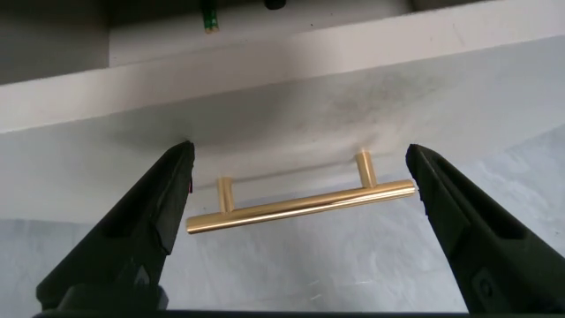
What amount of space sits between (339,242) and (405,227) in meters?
0.142

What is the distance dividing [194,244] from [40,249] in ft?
1.266

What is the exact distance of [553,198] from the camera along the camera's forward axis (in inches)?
23.61

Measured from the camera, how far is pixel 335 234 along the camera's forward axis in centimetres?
61.5

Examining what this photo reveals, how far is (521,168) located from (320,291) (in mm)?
509

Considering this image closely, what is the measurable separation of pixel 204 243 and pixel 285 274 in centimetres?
19.2

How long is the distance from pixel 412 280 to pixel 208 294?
41.8 centimetres

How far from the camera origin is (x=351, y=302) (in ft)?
1.866

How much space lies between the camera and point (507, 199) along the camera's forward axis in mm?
606

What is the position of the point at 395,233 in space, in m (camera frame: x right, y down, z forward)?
(0.240, 0.157, 0.602)

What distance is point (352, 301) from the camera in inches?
22.41

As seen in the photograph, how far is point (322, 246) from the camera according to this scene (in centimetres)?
61.0

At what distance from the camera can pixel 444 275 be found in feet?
1.864

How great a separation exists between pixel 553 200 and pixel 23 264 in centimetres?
119.1

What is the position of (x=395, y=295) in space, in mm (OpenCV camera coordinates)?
(226, 270, 566)

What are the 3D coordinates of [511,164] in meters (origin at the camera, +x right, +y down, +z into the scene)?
(0.504, 0.014, 0.626)

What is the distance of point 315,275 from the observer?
1.946 ft

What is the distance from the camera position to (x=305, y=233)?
0.622m
